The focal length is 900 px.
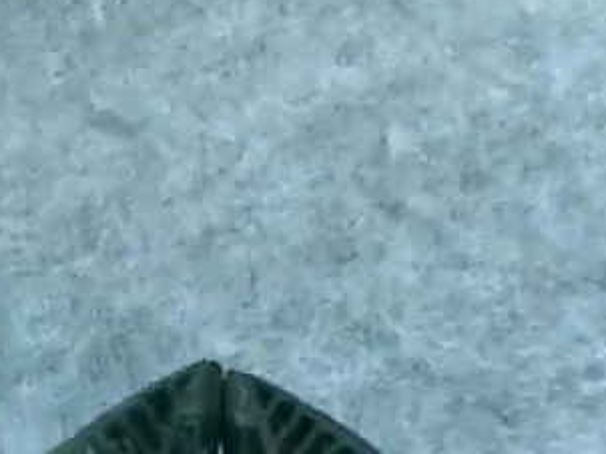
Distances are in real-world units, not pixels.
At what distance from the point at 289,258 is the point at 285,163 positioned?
0.062 feet

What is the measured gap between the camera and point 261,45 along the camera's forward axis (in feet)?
0.601

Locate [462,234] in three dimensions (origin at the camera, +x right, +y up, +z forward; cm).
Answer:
(3.0, -0.1, 16.8)

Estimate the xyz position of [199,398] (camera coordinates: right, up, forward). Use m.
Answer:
(-0.014, -0.023, 0.121)

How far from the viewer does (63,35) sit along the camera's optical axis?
0.188 m

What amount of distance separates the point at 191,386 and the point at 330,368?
44 millimetres

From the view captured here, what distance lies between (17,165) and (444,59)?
0.088 m

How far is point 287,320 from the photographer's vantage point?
0.166 metres

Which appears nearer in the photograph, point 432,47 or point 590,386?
point 590,386

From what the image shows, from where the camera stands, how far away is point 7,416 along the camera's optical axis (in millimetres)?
164

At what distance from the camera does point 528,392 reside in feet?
0.521

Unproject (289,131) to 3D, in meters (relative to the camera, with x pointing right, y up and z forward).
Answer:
(-0.003, 0.019, 0.177)

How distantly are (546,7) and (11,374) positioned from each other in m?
0.126

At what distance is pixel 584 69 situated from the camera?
176mm

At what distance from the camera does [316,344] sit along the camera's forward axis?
0.164 meters

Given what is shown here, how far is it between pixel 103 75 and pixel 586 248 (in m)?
0.101

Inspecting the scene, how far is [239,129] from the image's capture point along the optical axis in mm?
178

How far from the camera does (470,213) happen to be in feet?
0.556

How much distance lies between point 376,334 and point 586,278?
39mm

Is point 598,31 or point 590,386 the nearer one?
point 590,386
